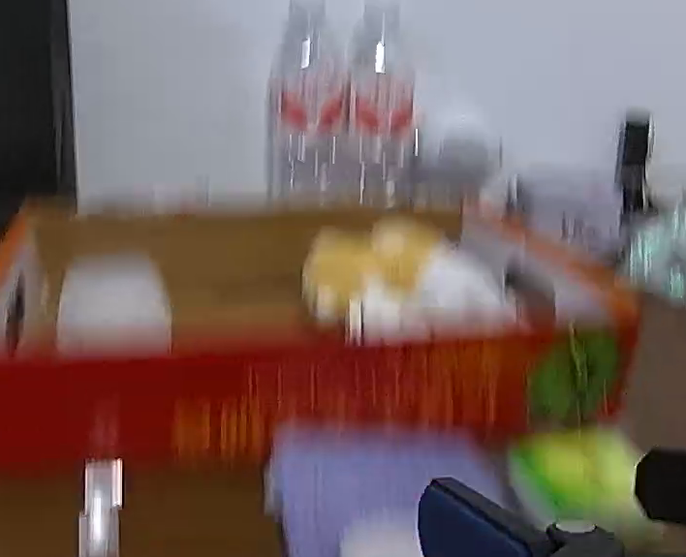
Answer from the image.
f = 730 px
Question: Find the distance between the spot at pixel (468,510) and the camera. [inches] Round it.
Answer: Close to 5 inches.

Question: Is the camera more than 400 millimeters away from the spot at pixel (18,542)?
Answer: No.

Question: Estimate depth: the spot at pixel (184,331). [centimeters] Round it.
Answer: About 45 centimeters from the camera.

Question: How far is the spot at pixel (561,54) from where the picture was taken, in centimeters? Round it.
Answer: Around 69 centimeters.

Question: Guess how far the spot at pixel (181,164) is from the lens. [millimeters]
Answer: That's 648 millimeters.

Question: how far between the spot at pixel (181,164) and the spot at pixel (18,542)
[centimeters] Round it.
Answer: Approximately 45 centimeters.

